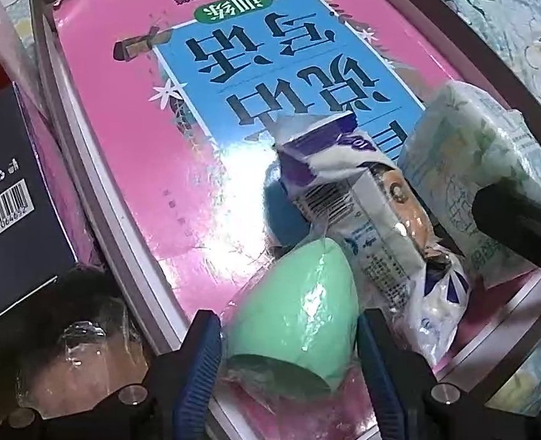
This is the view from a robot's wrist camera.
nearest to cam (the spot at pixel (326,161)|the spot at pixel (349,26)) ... the spot at pixel (326,161)
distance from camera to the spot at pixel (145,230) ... 0.16 m
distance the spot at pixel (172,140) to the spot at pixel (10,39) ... 0.09 m
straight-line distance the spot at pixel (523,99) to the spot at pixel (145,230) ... 0.21 m
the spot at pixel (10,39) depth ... 0.13 m
